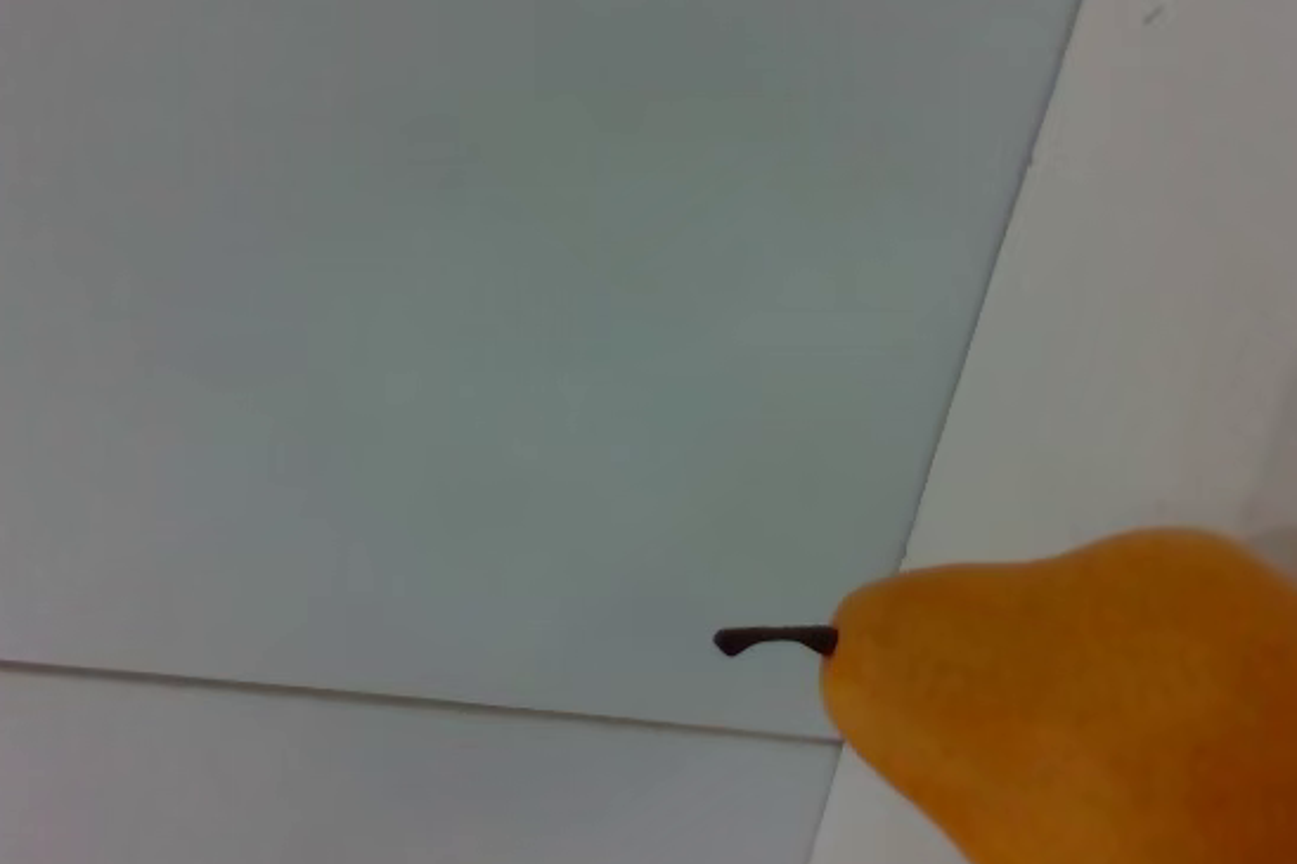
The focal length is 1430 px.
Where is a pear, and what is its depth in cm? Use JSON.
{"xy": [1118, 716], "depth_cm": 23.0}
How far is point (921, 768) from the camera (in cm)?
23.9
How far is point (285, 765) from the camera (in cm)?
48.0
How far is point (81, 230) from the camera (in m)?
0.39
